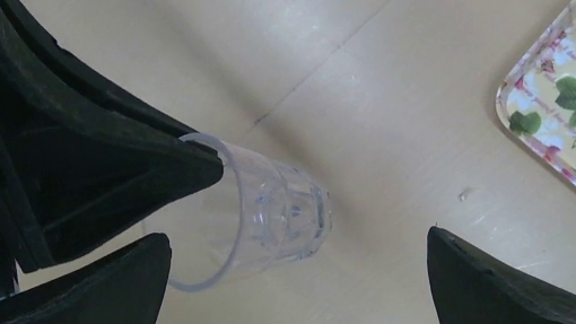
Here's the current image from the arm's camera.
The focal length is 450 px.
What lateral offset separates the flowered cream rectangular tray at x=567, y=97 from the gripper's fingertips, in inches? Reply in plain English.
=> For the fingers to line up with the flowered cream rectangular tray, the hand should shift 7.0 in to the right.
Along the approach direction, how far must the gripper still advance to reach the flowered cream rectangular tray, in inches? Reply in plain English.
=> Depth-wise, along the approach, the flowered cream rectangular tray lies in front of the fingers by 6.0 in.
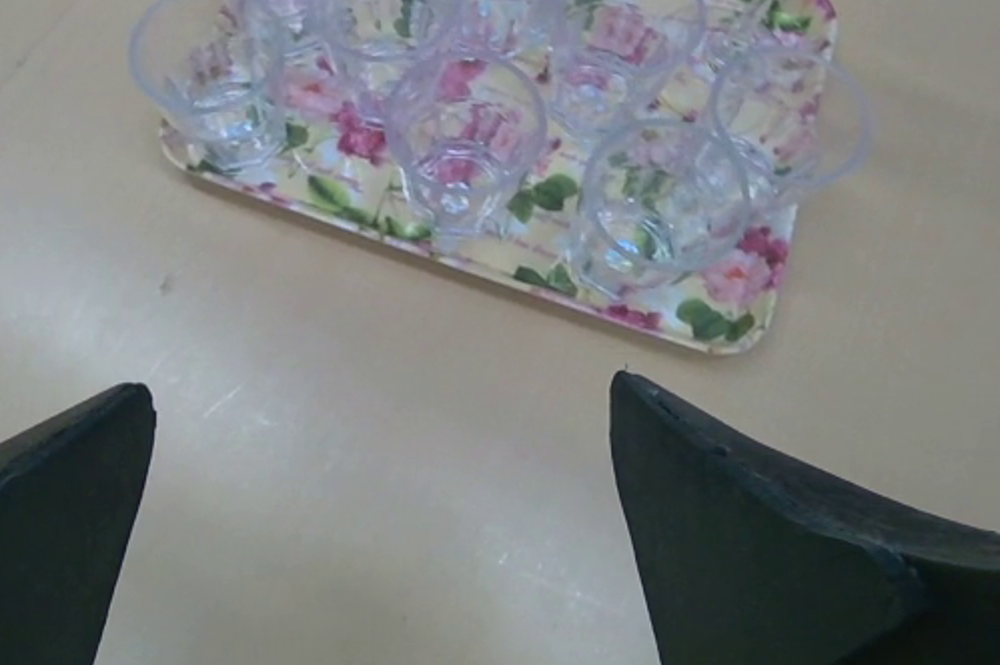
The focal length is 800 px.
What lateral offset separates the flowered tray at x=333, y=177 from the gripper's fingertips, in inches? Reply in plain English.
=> For the fingers to line up with the flowered tray, the hand should shift 1.1 in to the left.
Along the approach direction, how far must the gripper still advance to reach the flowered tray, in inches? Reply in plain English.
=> Depth-wise, along the approach, the flowered tray lies in front of the fingers by 8.2 in.
